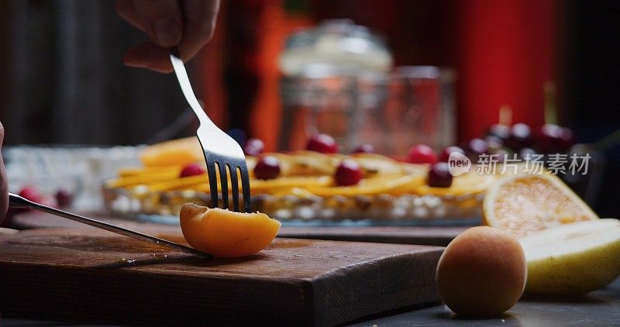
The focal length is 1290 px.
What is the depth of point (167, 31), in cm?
81.6
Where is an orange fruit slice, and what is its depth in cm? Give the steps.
Pixel: (532, 204)
Edge pixels: (483, 204), (587, 204)
Span in the image = 587 - 483 = 104 px
Actual span ≈ 6.5 cm
Distance from the camera = focal length × actual span / span in the image = 1290 × 6.5 / 104 = 80.6 cm
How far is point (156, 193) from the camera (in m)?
0.97
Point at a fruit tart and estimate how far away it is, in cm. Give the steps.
Pixel: (308, 184)
Edge pixels: (107, 181), (482, 191)
Span in the image = √((482 - 107)² + (191 - 181)²) = 375 px
Actual span ≈ 27.7 cm
Distance from the camera = focal length × actual span / span in the image = 1290 × 27.7 / 375 = 95.3 cm
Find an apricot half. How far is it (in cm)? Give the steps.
Pixel: (226, 230)
Edge pixels: (180, 225), (275, 236)
Span in the image = √((275 - 180)² + (236 - 225)²) = 96 px
Actual span ≈ 5.1 cm
Distance from the camera = focal length × actual span / span in the image = 1290 × 5.1 / 96 = 68.5 cm
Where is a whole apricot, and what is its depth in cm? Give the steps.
Pixel: (481, 272)
Edge pixels: (448, 306), (516, 238)
Span in the image = √((516 - 448)² + (306 - 238)²) = 96 px
Actual span ≈ 4.9 cm
Distance from the camera = focal length × actual span / span in the image = 1290 × 4.9 / 96 = 65.8 cm
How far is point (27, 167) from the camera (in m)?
1.25
